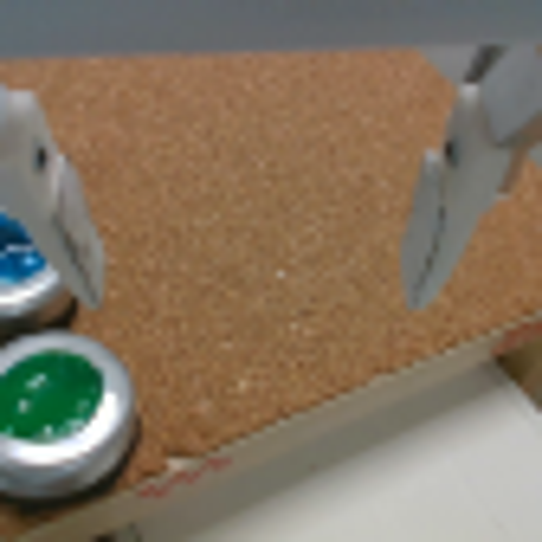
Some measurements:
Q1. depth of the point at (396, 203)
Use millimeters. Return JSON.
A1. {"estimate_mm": 443}

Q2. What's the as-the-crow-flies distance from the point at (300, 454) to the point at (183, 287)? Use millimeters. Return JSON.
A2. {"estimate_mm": 142}

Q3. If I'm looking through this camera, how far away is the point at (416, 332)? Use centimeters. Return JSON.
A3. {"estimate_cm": 37.6}

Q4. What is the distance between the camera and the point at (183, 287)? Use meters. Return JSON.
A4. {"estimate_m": 0.367}

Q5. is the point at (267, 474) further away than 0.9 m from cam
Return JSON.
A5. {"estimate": false}

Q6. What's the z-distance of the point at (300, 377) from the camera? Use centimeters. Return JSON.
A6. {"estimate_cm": 34.3}

